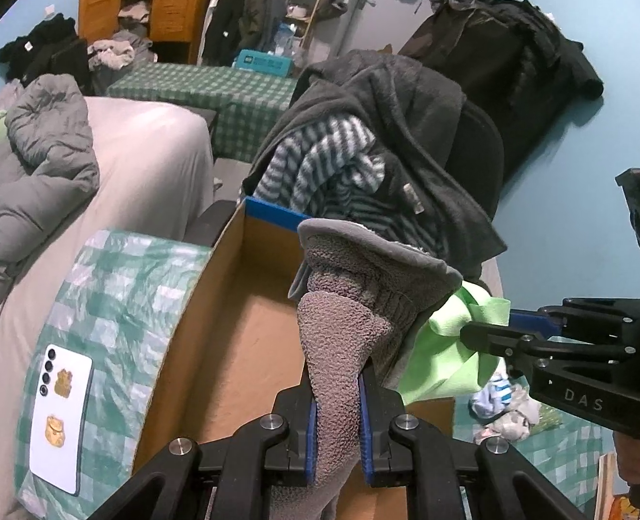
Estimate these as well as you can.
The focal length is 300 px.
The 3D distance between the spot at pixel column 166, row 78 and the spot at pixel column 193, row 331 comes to one hundred sixty-nine centimetres.
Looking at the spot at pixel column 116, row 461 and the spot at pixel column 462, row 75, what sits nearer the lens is the spot at pixel column 116, row 461.
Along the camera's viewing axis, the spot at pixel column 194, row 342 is twenty-four centimetres out.
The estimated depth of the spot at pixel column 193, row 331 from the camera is twenty-four centimetres.
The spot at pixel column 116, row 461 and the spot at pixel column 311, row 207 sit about forty-nine centimetres from each other.
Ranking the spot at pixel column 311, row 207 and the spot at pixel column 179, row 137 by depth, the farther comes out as the spot at pixel column 179, row 137.
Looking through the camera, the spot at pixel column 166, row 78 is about one hundred twenty-eight centimetres away.
